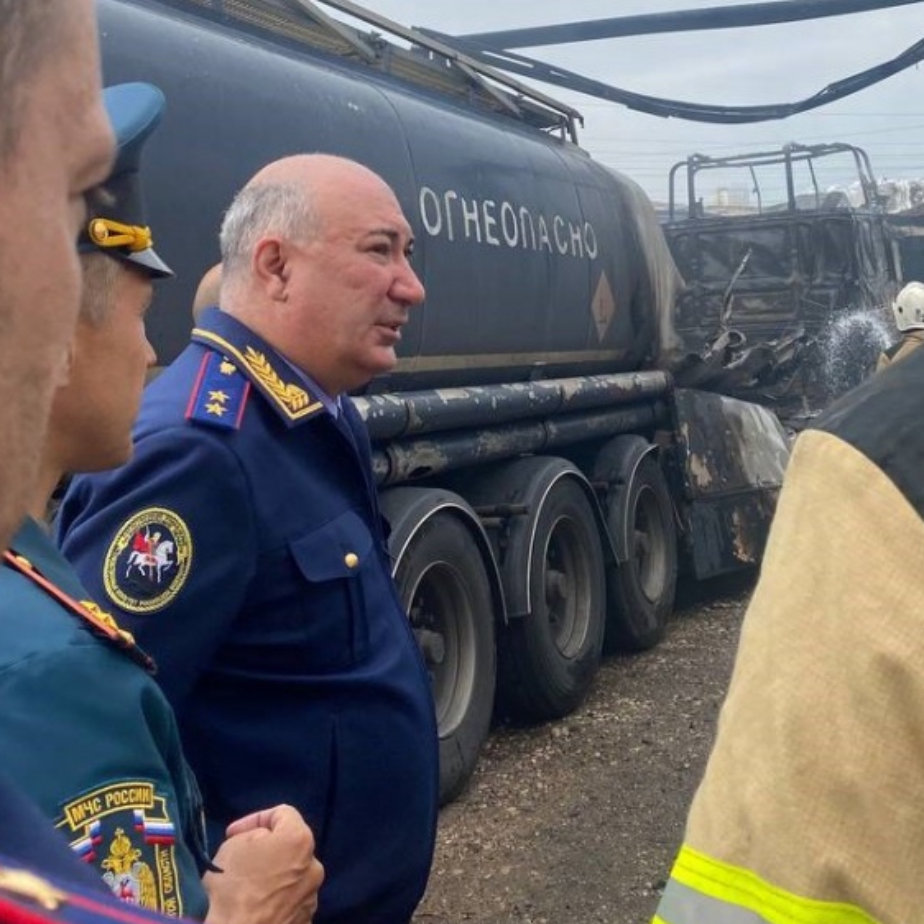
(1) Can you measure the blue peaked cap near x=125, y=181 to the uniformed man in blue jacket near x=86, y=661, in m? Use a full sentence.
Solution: The uniformed man in blue jacket near x=86, y=661 lies at a distance from the blue peaked cap near x=125, y=181 of about 0.60 m.
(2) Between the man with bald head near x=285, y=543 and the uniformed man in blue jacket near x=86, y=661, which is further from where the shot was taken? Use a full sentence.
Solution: Of the uniformed man in blue jacket near x=86, y=661 and the man with bald head near x=285, y=543, the camera is farther from the man with bald head.
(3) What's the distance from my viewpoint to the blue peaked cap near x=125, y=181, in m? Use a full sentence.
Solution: From where the picture was taken, the blue peaked cap near x=125, y=181 is about 2.01 m away.
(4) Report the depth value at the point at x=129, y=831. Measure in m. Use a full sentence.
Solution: The photo places the point at x=129, y=831 at a depth of 1.58 m.
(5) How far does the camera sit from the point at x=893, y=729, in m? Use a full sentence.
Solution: The distance between the lens and the point at x=893, y=729 is 1.34 m.
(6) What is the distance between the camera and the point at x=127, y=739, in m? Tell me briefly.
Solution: The point at x=127, y=739 is at a depth of 1.59 m.
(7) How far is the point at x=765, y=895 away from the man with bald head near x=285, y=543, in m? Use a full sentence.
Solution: The estimated distance from the man with bald head near x=285, y=543 to the point at x=765, y=895 is 0.99 m.
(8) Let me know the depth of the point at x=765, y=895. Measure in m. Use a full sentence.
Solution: The range from the camera to the point at x=765, y=895 is 1.35 m.
